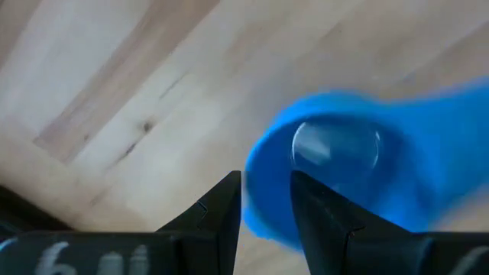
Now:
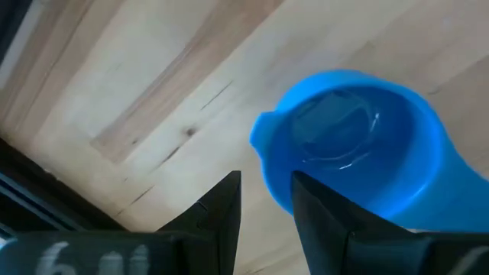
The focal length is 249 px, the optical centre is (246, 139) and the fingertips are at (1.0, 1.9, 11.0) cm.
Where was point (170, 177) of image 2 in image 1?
[129, 176]
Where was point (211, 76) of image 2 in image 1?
[165, 64]
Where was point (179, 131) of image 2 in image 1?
[134, 125]
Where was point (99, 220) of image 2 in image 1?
[52, 226]
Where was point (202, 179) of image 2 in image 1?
[164, 178]
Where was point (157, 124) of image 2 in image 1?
[109, 118]
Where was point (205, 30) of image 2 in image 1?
[153, 10]
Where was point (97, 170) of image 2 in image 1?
[43, 170]
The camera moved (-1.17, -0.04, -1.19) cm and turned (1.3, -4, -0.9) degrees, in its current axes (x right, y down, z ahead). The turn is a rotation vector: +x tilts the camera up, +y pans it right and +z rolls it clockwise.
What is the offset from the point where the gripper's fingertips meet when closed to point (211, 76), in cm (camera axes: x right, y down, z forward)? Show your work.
Match in image 1: (165, 64)
Lens distortion: small
Corrected for the turn = (165, 64) rotated by (-1.3, 4, 0.9) degrees = (185, 70)
Disparity in x = 185 - 211 = -26 px
Pixels from centre = 185 - 246 = -61 px
Depth = (focal length × move right - pixels from centre × move ahead) / disparity = (249 × (-1.17) - (-61) × (-1.19)) / (-26) = (-291.33 - 72.59) / (-26) = -363.92 / (-26) = 14.0 cm
Right of the camera = (x - centre x) × depth / focal length = (211 - 246) × 14.0 / 249 = -2.0 cm
Down from the camera = (y - centre y) × depth / focal length = (76 - 139) × 14.0 / 249 = -3.5 cm
From the fingertips = (right, down, depth) - fingertips = (-2.0, -3.5, 14.0) - (1.0, 1.9, 11.0) = (-3.0, -5.4, 3.0) cm
Between the fingers? no
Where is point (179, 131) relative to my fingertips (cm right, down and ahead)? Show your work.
Match in image 1: (134, 125)
Lens distortion: small
Corrected for the turn = (134, 125) rotated by (-1.3, 4, 0.9) degrees = (155, 129)
Disparity in x = 155 - 179 = -24 px
Pixels from centre = 155 - 246 = -91 px
Depth = (focal length × move right - pixels from centre × move ahead) / disparity = (249 × (-1.17) - (-91) × (-1.19)) / (-24) = (-291.33 - 108.29) / (-24) = -399.62 / (-24) = 16.7 cm
Right of the camera = (x - centre x) × depth / focal length = (179 - 246) × 16.7 / 249 = -4.5 cm
Down from the camera = (y - centre y) × depth / focal length = (131 - 139) × 16.7 / 249 = -0.5 cm
From the fingertips = (right, down, depth) - fingertips = (-4.5, -0.5, 16.7) - (1.0, 1.9, 11.0) = (-5.5, -2.4, 5.7) cm
Between the fingers? no
